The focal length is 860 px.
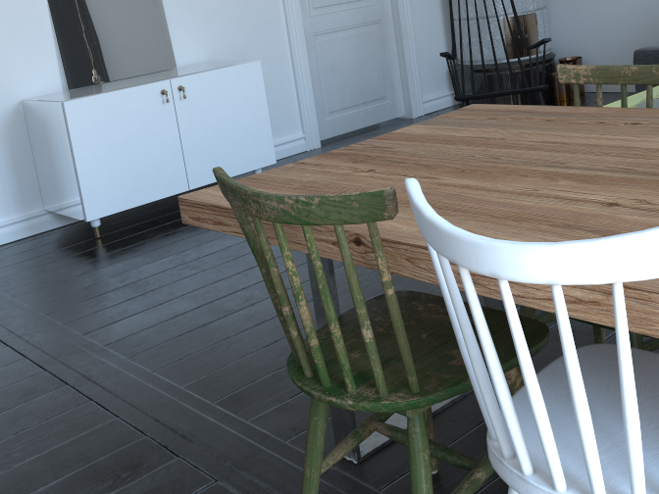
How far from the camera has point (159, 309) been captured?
3.35 metres

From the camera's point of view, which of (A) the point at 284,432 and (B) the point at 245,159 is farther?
(B) the point at 245,159

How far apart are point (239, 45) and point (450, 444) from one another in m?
3.76

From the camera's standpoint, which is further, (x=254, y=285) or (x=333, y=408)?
(x=254, y=285)

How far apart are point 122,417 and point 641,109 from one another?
1.65 metres

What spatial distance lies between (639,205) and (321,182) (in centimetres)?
69

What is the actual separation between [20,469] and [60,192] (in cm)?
238

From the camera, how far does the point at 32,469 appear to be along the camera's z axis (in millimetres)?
2353

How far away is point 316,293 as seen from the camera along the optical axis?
2.07 meters

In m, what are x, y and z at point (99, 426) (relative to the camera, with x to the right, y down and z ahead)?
(-0.65, 0.50, 2.52)

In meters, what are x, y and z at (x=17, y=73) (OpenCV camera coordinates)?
(-1.67, -0.92, 4.52)

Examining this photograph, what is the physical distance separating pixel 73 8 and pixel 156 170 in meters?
1.05

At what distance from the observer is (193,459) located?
2279 mm

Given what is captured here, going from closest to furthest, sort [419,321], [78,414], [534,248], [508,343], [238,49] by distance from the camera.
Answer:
[534,248] < [508,343] < [419,321] < [78,414] < [238,49]

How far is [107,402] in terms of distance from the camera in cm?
266

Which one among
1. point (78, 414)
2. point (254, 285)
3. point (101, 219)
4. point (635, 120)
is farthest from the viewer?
point (101, 219)

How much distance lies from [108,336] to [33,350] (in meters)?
0.26

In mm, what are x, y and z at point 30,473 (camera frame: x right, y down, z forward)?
(-773, 580, 2331)

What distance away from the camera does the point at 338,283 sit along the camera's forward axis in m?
3.33

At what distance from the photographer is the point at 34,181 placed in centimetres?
469

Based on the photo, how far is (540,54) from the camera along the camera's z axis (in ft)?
20.6

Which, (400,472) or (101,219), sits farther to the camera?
(101,219)

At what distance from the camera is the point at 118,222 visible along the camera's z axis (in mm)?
4734
